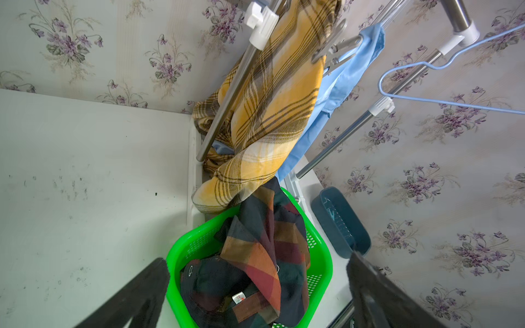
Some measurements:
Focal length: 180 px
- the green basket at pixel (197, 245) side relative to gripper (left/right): left
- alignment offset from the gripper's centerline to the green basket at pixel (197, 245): 12.6 cm to the left, then 22.4 cm down
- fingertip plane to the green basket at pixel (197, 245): 20.1 cm
